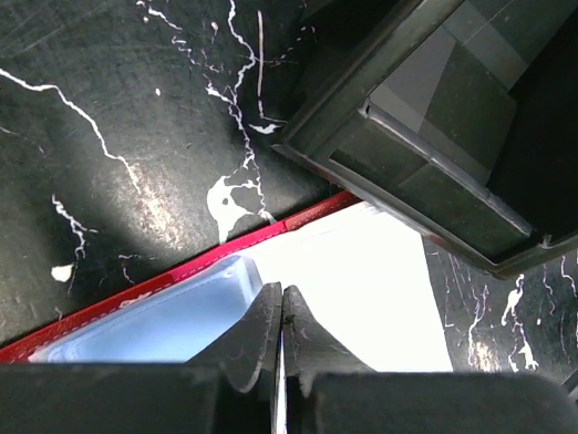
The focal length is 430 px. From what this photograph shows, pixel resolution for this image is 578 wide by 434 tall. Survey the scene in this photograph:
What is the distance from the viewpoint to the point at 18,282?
12.5 centimetres

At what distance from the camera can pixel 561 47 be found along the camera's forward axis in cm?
19.3

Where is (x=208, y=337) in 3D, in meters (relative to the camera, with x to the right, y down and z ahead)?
(-0.028, 0.042, 0.150)

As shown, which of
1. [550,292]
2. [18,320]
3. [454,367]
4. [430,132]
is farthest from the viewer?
[550,292]

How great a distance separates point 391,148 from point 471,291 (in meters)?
0.120

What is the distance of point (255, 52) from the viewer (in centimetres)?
15.4

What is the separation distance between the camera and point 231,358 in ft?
0.266

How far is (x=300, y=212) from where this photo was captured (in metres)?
0.162

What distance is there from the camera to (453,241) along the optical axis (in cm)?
16.3

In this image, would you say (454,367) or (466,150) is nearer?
(466,150)

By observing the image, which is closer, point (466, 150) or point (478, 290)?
point (466, 150)

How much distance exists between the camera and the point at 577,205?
0.160 metres

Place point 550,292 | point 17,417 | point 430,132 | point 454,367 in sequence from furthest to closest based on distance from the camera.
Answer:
point 550,292
point 454,367
point 430,132
point 17,417

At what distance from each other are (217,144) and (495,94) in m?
0.126

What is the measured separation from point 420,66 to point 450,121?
26mm

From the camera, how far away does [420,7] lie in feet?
0.322

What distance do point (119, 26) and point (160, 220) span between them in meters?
0.061

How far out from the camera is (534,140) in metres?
0.187

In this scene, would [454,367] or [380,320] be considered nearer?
[380,320]

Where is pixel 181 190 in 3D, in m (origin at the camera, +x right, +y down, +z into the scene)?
(-0.036, -0.009, 0.145)

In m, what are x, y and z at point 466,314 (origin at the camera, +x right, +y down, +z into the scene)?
(0.091, 0.050, 0.218)

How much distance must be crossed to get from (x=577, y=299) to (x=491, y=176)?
131 mm

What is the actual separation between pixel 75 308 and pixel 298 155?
84mm
